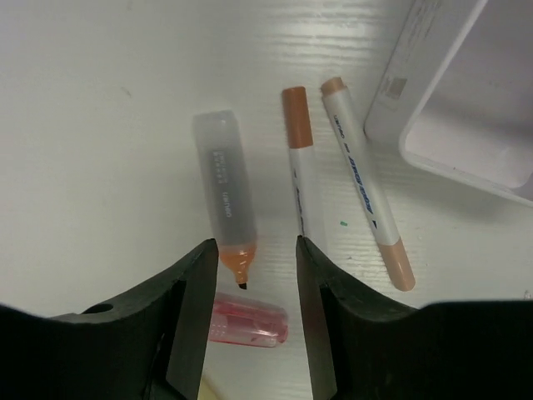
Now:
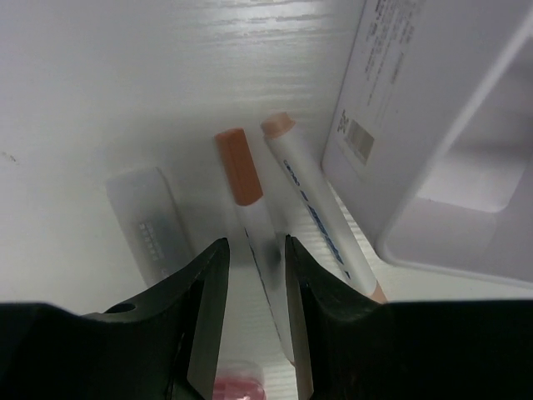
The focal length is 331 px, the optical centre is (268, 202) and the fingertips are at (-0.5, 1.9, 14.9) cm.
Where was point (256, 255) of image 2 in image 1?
[301, 193]
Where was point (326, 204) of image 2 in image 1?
[364, 156]
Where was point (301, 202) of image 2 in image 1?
[344, 154]
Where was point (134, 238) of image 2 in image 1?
[207, 169]
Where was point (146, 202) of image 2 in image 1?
[220, 139]
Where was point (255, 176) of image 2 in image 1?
[308, 126]
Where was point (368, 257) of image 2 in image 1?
[395, 211]
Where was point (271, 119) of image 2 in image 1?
[329, 81]
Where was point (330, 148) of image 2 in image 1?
[374, 108]
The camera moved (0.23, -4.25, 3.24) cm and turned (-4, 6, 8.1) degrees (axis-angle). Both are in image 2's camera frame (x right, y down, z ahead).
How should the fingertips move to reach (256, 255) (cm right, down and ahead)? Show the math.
In image 1: (301, 193)
Lens distortion: small
Corrected for the turn = (301, 193) rotated by (4, -6, -8.1) degrees = (263, 168)
Shift in y = 168 − 255 = -87 px
Pixels from centre = 168 − 202 = -34 px
Depth = (focal length × move down − pixels from centre × move ahead) / shift = (331 × (-4.25) − (-34) × 3.24) / (-87) = (-1406.75 − (-110.16)) / (-87) = -1296.59 / (-87) = 14.9 cm
Right of the camera = (x − centre x) × depth / focal length = (256 − 268) × 14.9 / 331 = -0.5 cm
Down from the camera = (y − centre y) × depth / focal length = (255 − 202) × 14.9 / 331 = 2.4 cm
From the fingertips = (right, down, depth) − fingertips = (-0.5, 2.4, 14.9) − (-0.5, 1.9, 14.9) = (0.0, 0.5, 0.0) cm
Between the fingers? yes
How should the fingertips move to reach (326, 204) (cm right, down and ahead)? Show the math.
In image 1: (364, 156)
Lens distortion: small
Corrected for the turn = (364, 156) rotated by (4, -6, -8.1) degrees = (320, 123)
Shift in y = 123 − 204 = -81 px
Pixels from centre = 123 − 202 = -79 px
Depth = (focal length × move down − pixels from centre × move ahead) / shift = (331 × (-4.25) − (-79) × 3.24) / (-81) = (-1406.75 − (-255.96)) / (-81) = -1150.79 / (-81) = 14.2 cm
Right of the camera = (x − centre x) × depth / focal length = (326 − 268) × 14.2 / 331 = 2.5 cm
Down from the camera = (y − centre y) × depth / focal length = (204 − 202) × 14.2 / 331 = 0.1 cm
From the fingertips = (right, down, depth) − fingertips = (2.5, 0.1, 14.2) − (-0.5, 1.9, 14.9) = (3.0, -1.8, -0.7) cm
Between the fingers? maybe
